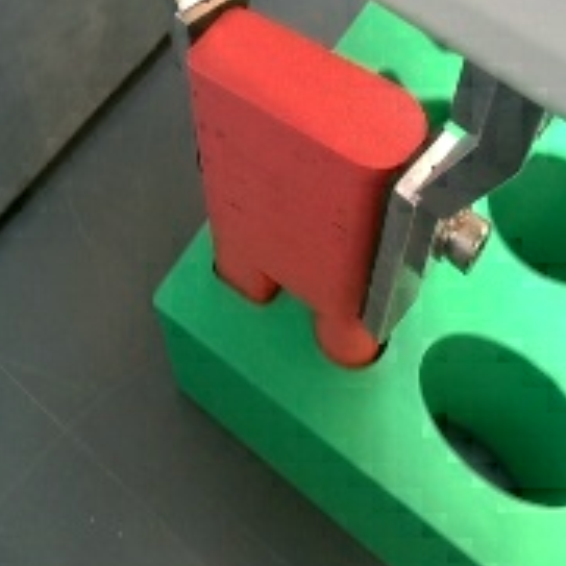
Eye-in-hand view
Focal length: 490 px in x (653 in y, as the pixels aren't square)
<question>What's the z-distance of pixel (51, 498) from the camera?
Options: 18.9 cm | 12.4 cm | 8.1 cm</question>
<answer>18.9 cm</answer>
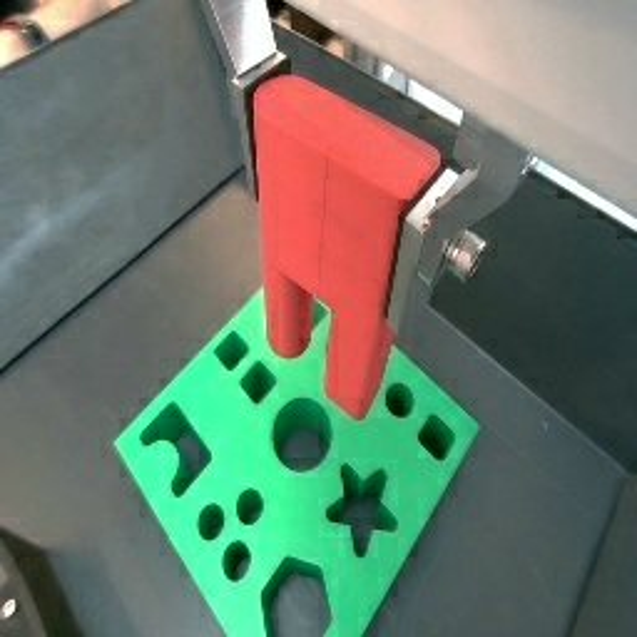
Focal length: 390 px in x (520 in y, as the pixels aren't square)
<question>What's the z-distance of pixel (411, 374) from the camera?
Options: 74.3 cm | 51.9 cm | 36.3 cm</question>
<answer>36.3 cm</answer>
